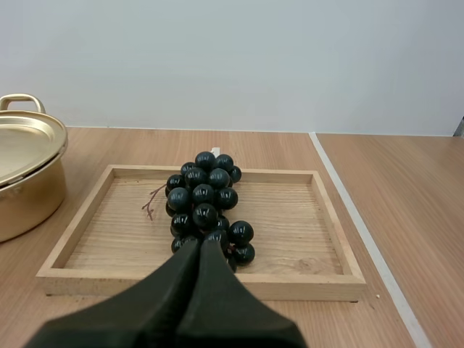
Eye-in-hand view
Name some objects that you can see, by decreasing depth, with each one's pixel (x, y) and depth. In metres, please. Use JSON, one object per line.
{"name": "gold metal pot", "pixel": [32, 146], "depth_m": 0.286}
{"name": "wooden tray", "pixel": [304, 252], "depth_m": 0.266}
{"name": "black grape bunch", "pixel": [199, 196], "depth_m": 0.246}

